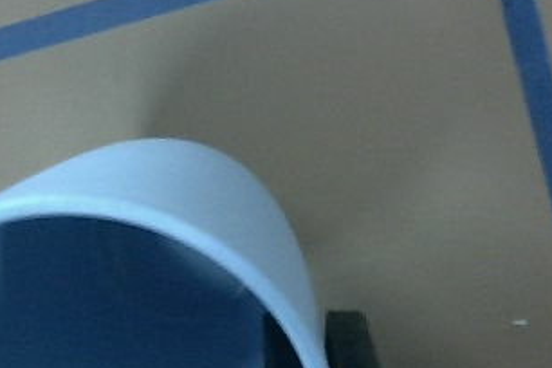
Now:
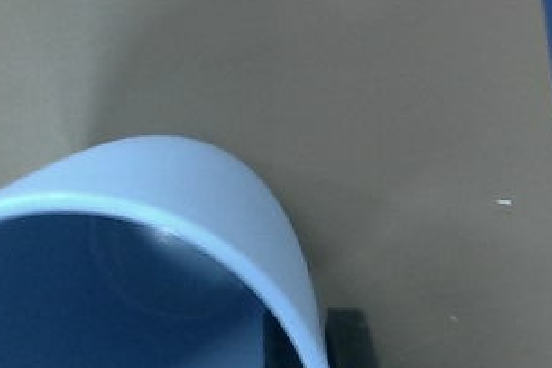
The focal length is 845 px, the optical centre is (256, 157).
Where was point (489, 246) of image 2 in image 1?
[503, 363]
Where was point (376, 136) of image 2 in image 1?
[394, 267]
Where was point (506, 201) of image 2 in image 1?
[514, 322]
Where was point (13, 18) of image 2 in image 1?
hidden
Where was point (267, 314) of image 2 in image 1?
on the gripper
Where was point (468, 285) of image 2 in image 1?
out of view
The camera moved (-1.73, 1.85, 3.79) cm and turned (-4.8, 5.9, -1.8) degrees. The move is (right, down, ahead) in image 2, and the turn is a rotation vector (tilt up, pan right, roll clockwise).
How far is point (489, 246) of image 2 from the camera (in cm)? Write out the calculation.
Same point in image 1: (503, 363)
Lens distortion: small
Corrected for the turn = (503, 363) rotated by (4.8, -5.9, 1.8) degrees = (403, 291)
Parallax in x = 403 - 489 = -86 px
Pixels from centre = 403 - 256 = 147 px
Depth = (focal length · move right - pixels from centre · move ahead) / parallax = (845 · (-1.73) - 147 · 3.79) / (-86) = (-1461.85 - 557.13) / (-86) = -2018.98 / (-86) = 23.5 cm
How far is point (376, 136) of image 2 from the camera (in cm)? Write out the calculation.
Same point in image 1: (394, 267)
Lens distortion: small
Corrected for the turn = (394, 267) rotated by (4.8, -5.9, 1.8) degrees = (303, 198)
Parallax in x = 303 - 376 = -73 px
Pixels from centre = 303 - 256 = 47 px
Depth = (focal length · move right - pixels from centre · move ahead) / parallax = (845 · (-1.73) - 47 · 3.79) / (-73) = (-1461.85 - 178.13) / (-73) = -1639.98 / (-73) = 22.5 cm
